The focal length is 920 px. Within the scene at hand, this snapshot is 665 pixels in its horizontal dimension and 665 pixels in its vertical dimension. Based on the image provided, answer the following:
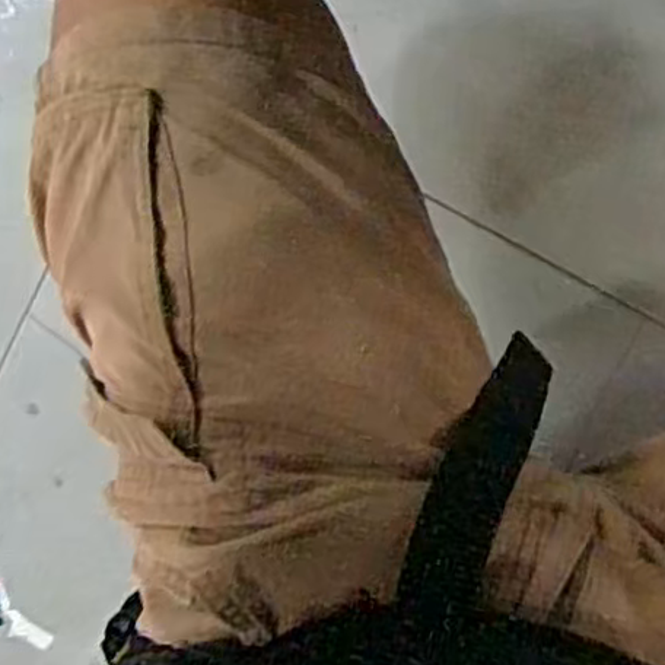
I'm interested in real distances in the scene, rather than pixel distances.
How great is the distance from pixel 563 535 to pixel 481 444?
0.06 meters

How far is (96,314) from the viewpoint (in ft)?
1.38

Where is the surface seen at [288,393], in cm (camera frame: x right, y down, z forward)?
(-1.9, 2.5, 40.7)

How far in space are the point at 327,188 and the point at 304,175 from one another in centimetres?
1.2

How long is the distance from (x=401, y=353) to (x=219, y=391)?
0.276ft

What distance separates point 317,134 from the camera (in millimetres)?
409

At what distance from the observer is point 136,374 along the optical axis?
1.325 feet

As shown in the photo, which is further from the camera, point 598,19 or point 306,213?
point 598,19

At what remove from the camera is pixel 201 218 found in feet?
1.29

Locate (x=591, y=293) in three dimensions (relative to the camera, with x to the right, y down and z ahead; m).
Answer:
(0.196, -0.029, 0.686)

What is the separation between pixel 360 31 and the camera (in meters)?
0.66

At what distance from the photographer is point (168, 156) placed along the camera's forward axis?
390mm

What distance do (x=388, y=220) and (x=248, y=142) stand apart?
7.5cm

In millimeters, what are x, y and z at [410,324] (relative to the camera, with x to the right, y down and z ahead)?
(36, -4, 428)

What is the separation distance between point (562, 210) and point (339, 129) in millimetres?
309

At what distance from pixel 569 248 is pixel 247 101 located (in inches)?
14.09

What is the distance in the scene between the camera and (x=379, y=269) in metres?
0.42

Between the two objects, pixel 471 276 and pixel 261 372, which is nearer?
pixel 261 372

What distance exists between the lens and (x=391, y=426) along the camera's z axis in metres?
0.42

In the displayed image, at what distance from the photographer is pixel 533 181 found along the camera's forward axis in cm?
66.9

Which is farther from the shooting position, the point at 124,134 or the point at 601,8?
the point at 601,8
